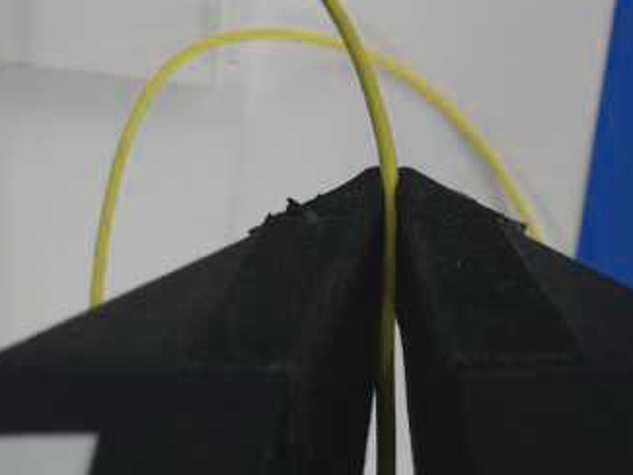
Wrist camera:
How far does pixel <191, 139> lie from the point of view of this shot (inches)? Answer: ~11.8 inches.
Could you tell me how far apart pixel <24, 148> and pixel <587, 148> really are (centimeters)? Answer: ~13.7 centimeters.
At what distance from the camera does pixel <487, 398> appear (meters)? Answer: ~0.074 meters.
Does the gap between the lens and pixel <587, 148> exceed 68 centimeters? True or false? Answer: False.
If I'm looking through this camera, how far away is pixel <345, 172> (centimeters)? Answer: ~30.1 centimeters.
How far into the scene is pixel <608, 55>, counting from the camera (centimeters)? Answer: ~29.4 centimeters.
